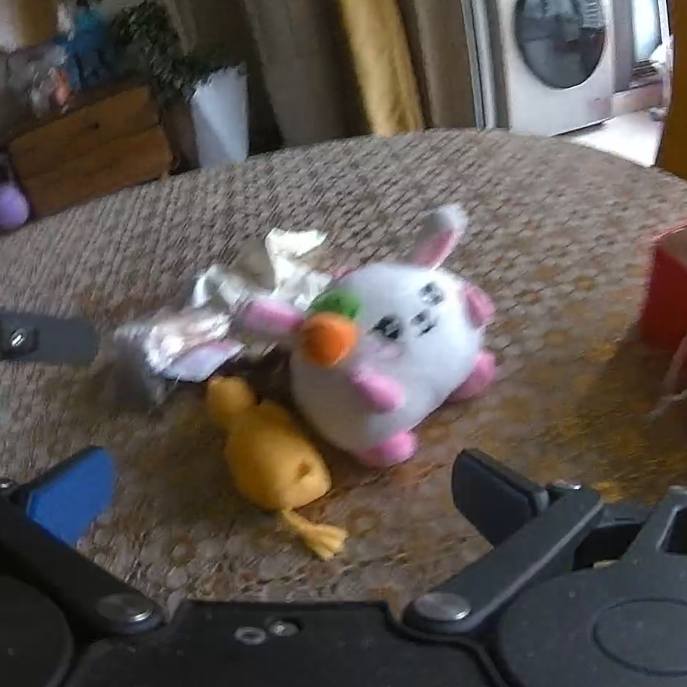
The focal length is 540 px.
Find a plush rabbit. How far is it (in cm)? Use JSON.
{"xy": [387, 347], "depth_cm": 23.6}
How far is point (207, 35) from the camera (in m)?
1.624
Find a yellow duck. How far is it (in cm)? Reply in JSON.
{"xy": [279, 472], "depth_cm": 24.6}
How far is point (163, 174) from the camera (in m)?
1.698
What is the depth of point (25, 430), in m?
0.354
